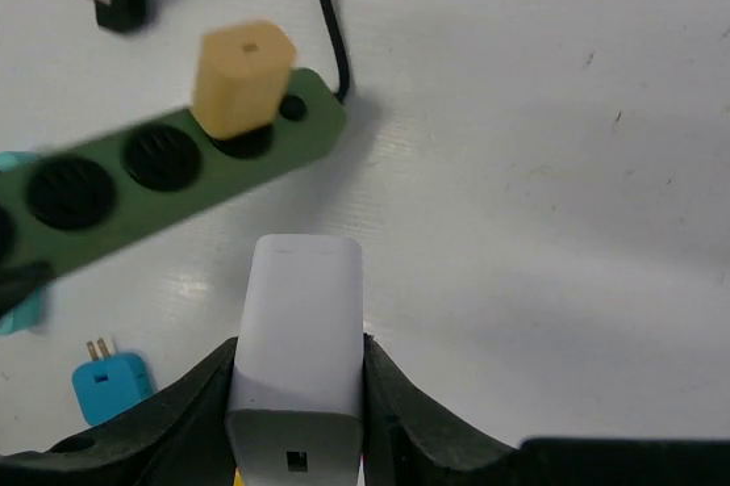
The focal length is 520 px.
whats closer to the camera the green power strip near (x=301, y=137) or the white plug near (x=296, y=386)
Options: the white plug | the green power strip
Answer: the white plug
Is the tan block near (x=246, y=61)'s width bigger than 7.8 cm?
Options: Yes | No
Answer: No
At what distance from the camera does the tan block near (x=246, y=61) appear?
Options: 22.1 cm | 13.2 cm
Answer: 22.1 cm
